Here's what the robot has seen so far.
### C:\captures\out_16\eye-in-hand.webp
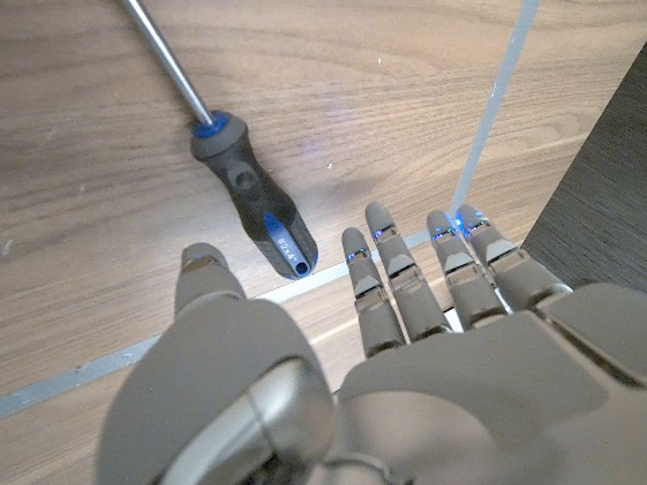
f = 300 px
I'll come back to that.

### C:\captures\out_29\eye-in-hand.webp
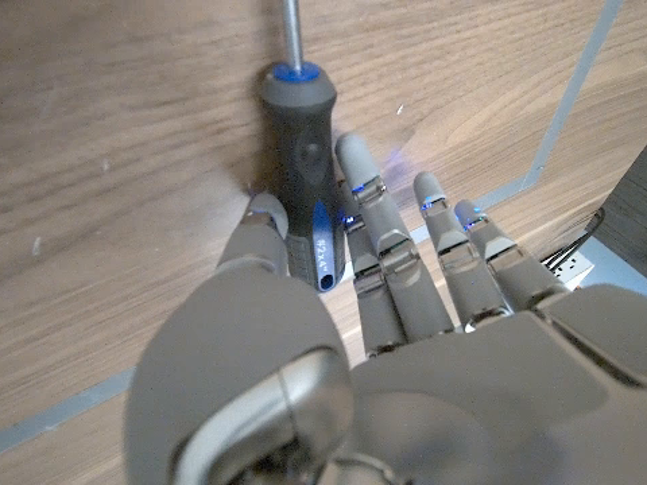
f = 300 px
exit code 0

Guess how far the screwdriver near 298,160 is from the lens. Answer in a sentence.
The z-distance from the camera to the screwdriver near 298,160 is 0.111 meters.
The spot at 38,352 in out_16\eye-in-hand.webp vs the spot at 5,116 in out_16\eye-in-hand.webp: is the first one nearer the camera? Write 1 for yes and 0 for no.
0
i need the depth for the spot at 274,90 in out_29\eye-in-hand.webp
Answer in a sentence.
The range from the camera to the spot at 274,90 in out_29\eye-in-hand.webp is 0.101 meters.
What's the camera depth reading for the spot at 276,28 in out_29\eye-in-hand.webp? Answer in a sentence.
From where the picture was taken, the spot at 276,28 in out_29\eye-in-hand.webp is about 0.106 meters away.
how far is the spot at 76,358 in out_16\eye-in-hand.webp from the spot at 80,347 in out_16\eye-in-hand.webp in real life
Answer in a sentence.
In the real scene, the spot at 80,347 in out_16\eye-in-hand.webp and the spot at 76,358 in out_16\eye-in-hand.webp are separated by 0.010 meters, point to point.
